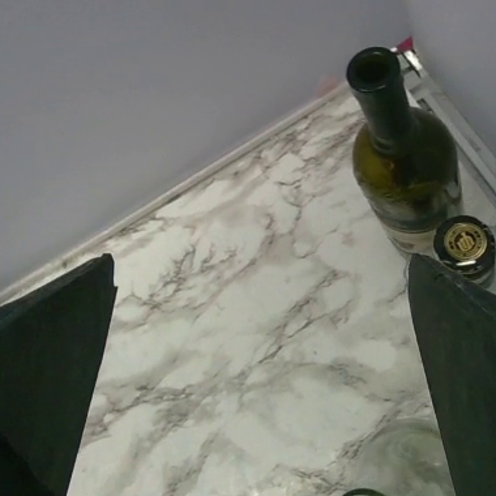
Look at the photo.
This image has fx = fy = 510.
In this wrist-cam shot, is the bottle near (403,146) on the left or the right side of the fingers?
=> right
From the fingertips, how far forward (along the gripper axis) is the bottle near (403,146)?
=> 6.2 inches
